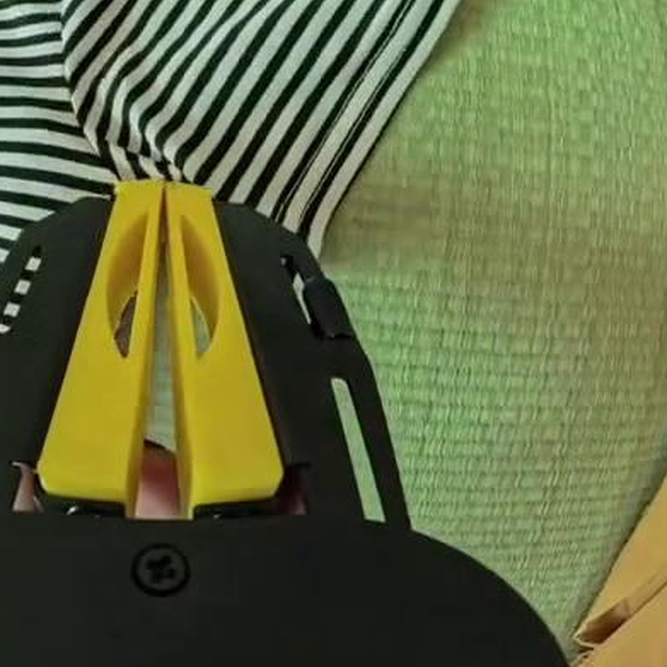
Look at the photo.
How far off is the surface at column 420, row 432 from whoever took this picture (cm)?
It's 22.5 cm away.

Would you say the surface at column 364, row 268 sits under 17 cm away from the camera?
No.

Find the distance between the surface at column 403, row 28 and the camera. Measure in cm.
18.7 cm.

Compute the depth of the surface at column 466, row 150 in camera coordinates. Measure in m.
0.205 m or so.

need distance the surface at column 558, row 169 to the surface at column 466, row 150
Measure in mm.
Approximately 48 mm.

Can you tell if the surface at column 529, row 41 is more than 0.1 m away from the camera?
Yes.

